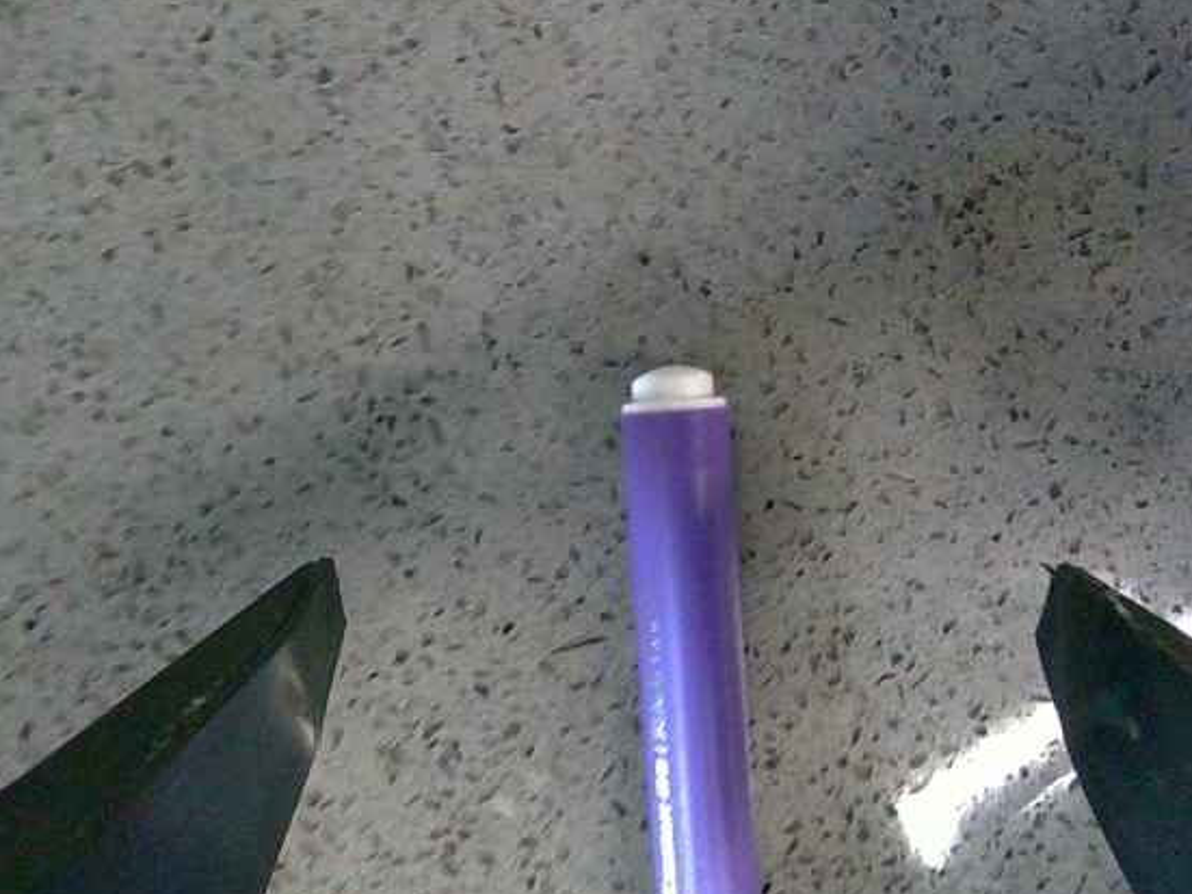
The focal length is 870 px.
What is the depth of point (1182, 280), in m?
0.139
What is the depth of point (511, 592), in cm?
13.3
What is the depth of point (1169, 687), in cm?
8.0
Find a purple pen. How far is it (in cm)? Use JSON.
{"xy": [678, 427], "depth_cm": 12.2}
